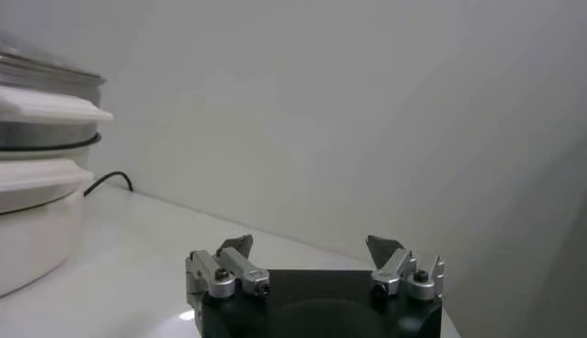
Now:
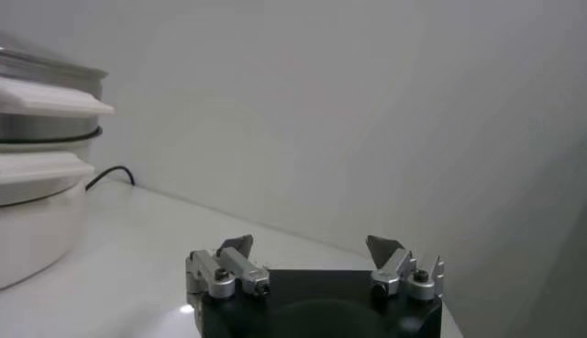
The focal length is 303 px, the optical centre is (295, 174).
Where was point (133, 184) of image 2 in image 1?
[131, 189]
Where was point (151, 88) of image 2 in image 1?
[149, 94]
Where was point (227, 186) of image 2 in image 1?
[226, 191]
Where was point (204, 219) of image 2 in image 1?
[203, 224]
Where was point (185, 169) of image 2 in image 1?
[183, 174]
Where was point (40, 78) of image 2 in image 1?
[39, 86]
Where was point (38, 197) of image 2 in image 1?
[37, 204]
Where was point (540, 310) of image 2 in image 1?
[539, 310]
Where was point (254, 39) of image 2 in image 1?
[251, 44]
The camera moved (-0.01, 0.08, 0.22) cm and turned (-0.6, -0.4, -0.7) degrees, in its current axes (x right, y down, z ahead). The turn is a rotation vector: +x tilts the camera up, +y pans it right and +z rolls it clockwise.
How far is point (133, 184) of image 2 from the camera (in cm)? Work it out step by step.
In image 1: (131, 189)
Lens distortion: small
With the camera's turn undone = (131, 189) rotated by (0.6, 0.4, 0.7) degrees = (134, 184)
Shift in x = 134 - 133 = 1 px, too small to triangulate
Depth by eye ≈ 62.4 cm
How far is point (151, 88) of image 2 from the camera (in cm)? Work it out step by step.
In image 1: (149, 94)
Lens distortion: small
With the camera's turn undone = (149, 94) rotated by (0.6, 0.4, 0.7) degrees = (152, 89)
Shift in x = 152 - 151 = 1 px, too small to triangulate
Depth by eye ≈ 61.6 cm
